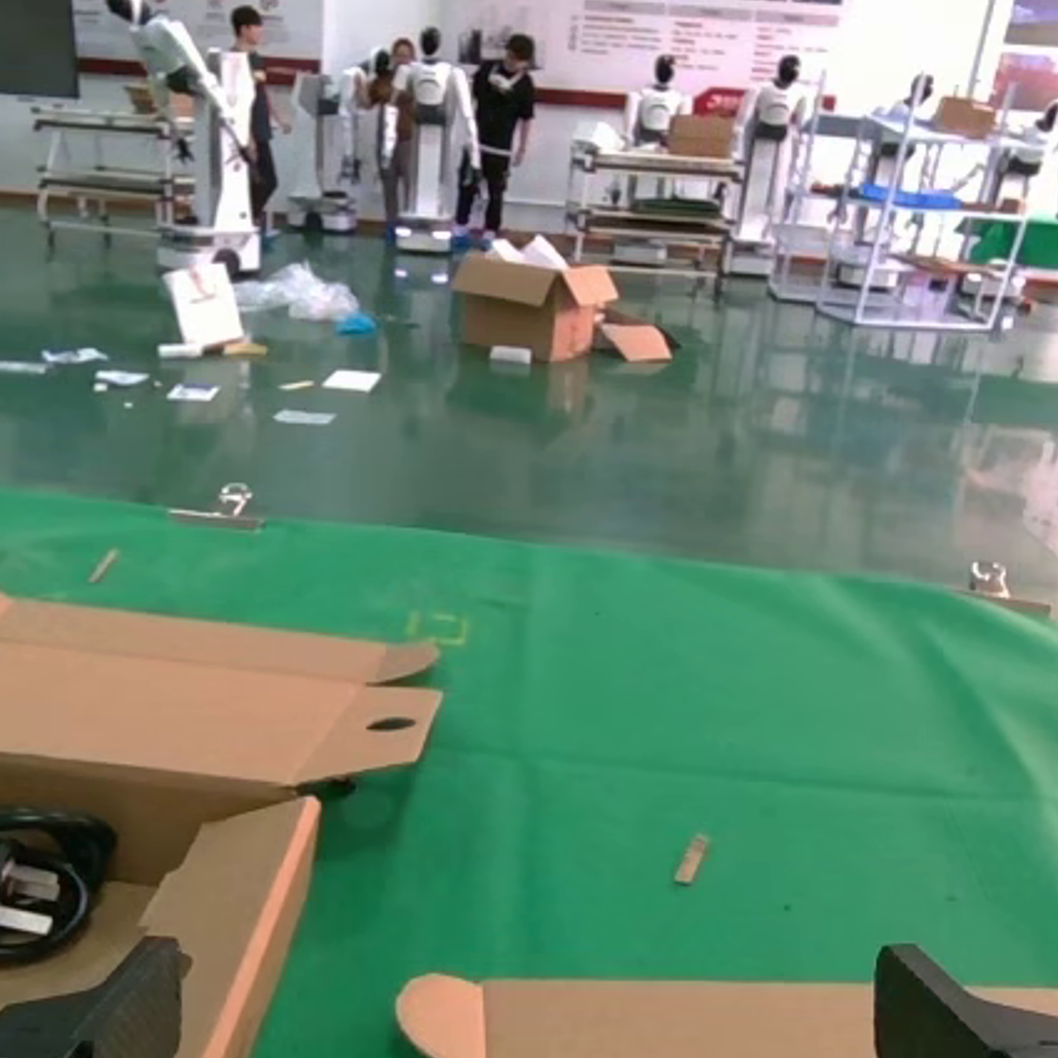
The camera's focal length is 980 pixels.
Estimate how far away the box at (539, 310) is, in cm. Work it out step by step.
Actual size ≈ 56.4 cm
Edges: (459, 302), (593, 316)
Size in the image = √((593 - 459)² + (316 - 302)²) = 135 px
Distance from the camera = focal length · actual size / size in the image = 980 · 56.4 / 135 = 409.4 cm
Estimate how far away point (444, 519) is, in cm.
274.0
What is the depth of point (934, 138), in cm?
448.5
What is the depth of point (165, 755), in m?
0.41
